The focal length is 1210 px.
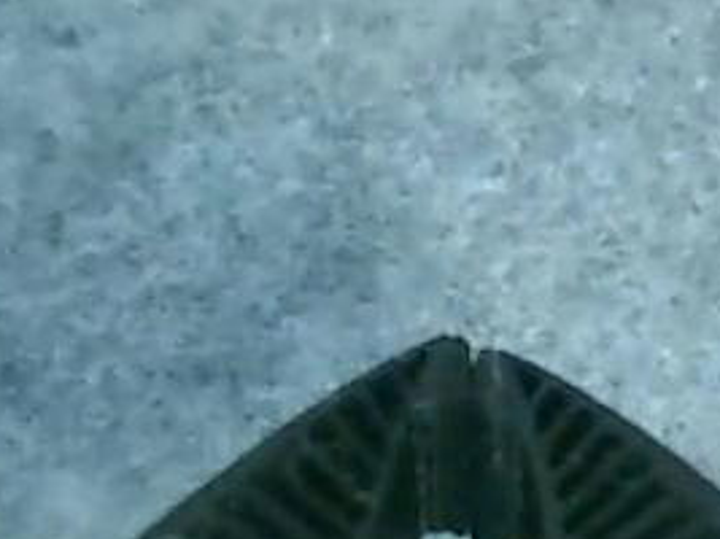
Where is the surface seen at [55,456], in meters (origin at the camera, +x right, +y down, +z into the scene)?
(-0.034, 0.021, 0.149)

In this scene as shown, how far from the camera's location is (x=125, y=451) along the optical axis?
0.486ft

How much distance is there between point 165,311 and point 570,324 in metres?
0.046

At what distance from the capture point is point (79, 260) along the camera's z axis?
0.471ft

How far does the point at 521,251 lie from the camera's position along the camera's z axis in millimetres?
136

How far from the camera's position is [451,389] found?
114mm

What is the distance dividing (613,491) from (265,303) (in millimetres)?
54

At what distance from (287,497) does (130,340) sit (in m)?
0.048

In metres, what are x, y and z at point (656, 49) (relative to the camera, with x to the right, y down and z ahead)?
(0.032, -0.024, 0.129)

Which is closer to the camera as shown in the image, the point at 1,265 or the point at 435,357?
the point at 435,357

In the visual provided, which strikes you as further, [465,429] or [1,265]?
[1,265]

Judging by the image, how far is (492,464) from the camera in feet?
0.363

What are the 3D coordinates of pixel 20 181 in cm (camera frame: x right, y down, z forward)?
(-3.7, -1.0, 14.2)

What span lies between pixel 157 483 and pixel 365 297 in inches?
1.29

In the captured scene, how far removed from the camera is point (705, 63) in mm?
128

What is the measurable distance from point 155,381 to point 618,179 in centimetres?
5.7

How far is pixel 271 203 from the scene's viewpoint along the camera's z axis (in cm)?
13.9

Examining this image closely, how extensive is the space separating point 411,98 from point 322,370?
0.108 ft

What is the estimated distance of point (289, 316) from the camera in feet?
0.465

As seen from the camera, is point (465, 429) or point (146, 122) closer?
point (465, 429)

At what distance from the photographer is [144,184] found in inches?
5.52
